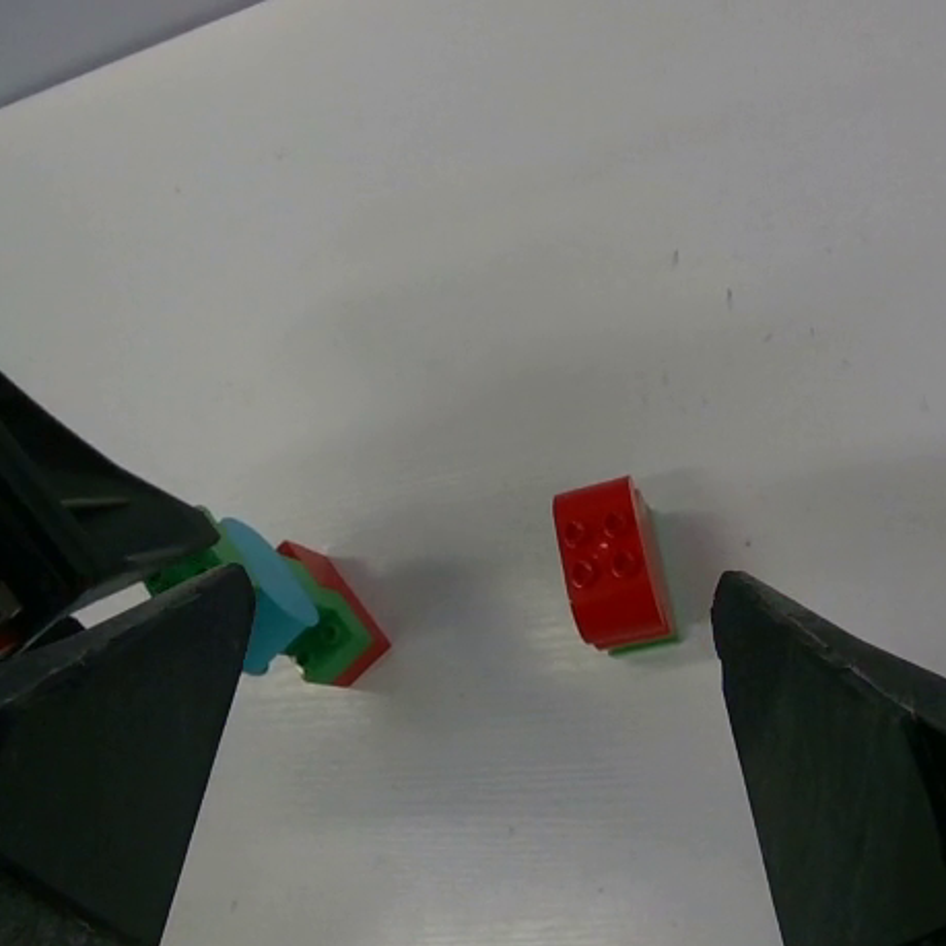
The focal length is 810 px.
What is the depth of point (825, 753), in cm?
9.7
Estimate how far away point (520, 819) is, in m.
0.35
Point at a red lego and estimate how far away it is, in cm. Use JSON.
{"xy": [602, 520], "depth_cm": 31.0}
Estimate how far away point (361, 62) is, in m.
0.53
